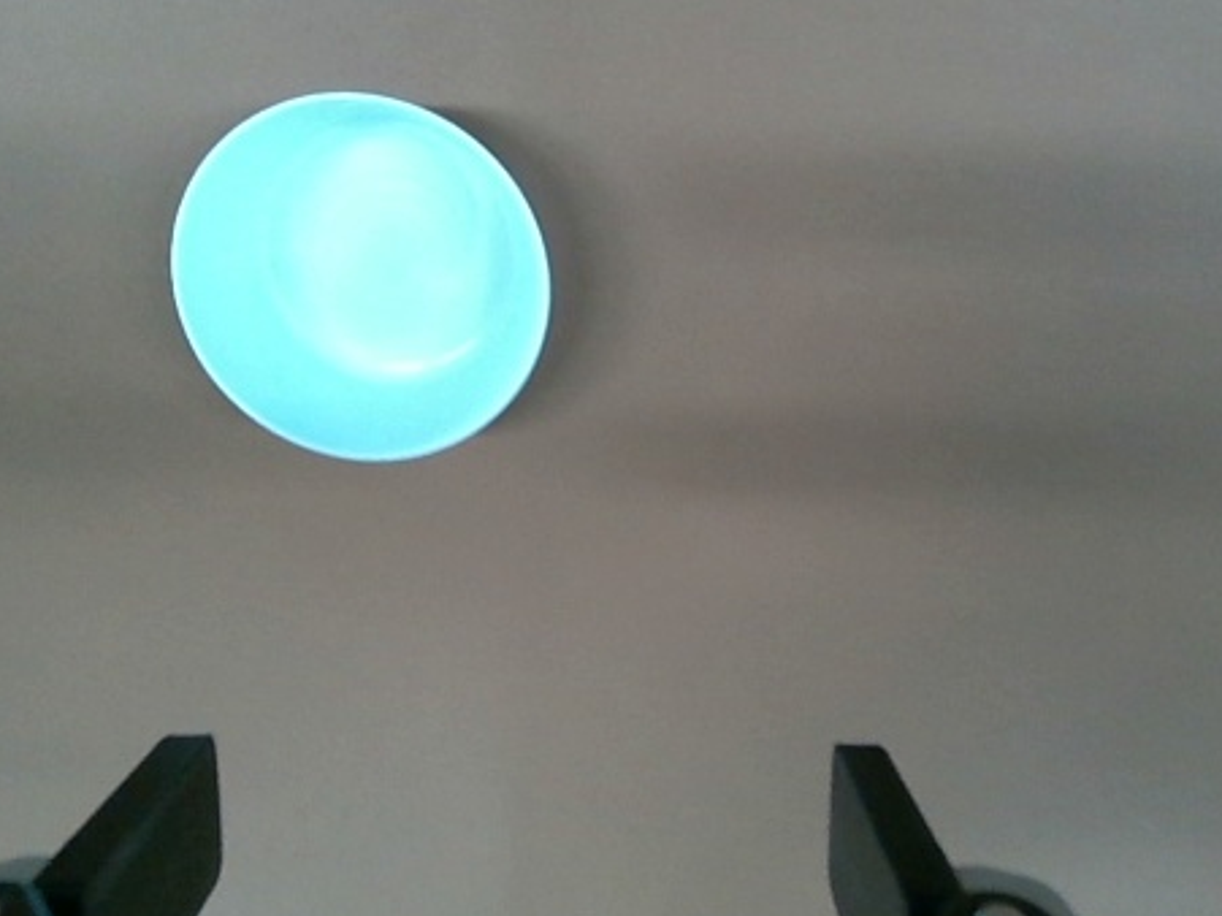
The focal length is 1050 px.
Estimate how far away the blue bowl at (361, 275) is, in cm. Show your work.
Real size ~ 12.0 cm
Edge pixels: (361, 93), (361, 459)
Size in pixels = 459 - 93 = 366 px
Distance = focal length * real size / size in pixels = 1050 * 12.0 / 366 = 34.4 cm
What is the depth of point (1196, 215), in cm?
36.1
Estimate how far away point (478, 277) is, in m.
0.367
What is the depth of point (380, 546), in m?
0.412
